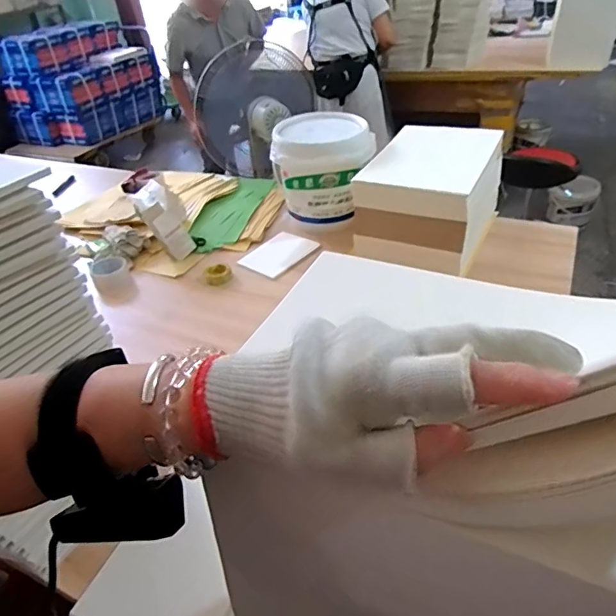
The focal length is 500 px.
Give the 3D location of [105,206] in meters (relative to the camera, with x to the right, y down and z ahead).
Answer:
(-0.655, -0.328, 1.627)

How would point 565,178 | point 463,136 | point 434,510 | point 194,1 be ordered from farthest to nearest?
point 194,1 > point 565,178 > point 463,136 > point 434,510

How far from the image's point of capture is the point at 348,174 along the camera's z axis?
1.265 meters

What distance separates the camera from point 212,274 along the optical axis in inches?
49.12

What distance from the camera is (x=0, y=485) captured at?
0.269 m

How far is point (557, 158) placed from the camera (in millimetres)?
2135

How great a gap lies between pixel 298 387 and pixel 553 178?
7.490ft

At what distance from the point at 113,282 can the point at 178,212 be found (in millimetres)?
259

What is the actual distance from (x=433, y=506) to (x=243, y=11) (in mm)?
2821

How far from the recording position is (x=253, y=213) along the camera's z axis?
1476 mm

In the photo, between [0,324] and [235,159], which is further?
[235,159]

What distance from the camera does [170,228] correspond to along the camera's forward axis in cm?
128.5

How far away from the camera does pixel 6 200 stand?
0.540 m

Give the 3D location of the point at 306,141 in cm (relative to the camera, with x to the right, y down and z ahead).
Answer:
(-0.4, -42.5, 128.2)

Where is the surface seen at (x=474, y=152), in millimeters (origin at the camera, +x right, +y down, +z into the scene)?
(390, -365, 1182)

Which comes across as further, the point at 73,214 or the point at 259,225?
the point at 73,214

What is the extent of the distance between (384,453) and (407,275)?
0.207 meters

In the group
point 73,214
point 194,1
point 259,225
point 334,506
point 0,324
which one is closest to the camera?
point 334,506

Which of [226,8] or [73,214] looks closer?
[73,214]

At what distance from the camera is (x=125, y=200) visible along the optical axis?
5.374ft

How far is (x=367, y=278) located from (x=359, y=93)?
2.326 meters

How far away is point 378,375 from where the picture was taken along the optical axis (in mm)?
203

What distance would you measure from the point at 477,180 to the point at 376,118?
1.646 m
